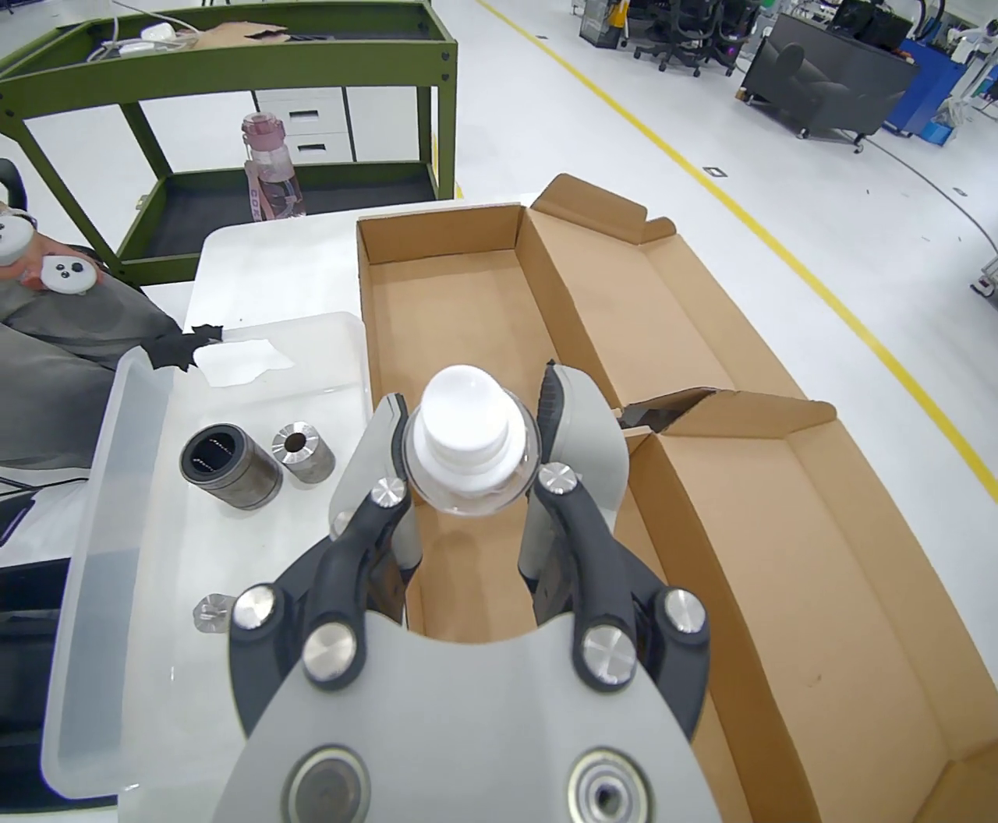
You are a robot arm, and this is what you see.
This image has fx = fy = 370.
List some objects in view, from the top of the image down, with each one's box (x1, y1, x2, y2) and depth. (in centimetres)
- black office chair: [635, 0, 722, 76]; 289.1 cm
- green metal cart: [0, 0, 458, 285]; 47.5 cm
- black office chair: [710, 0, 760, 76]; 282.3 cm
- pink water bottle: [242, 112, 306, 221]; 78.6 cm
- cardboard box: [358, 175, 998, 823]; 23.5 cm
- clear plastic bin: [42, 313, 371, 819]; 24.8 cm
- silver metal cylinder: [271, 421, 335, 484]; 31.8 cm
- silver metal cylinder: [180, 424, 283, 510]; 31.3 cm

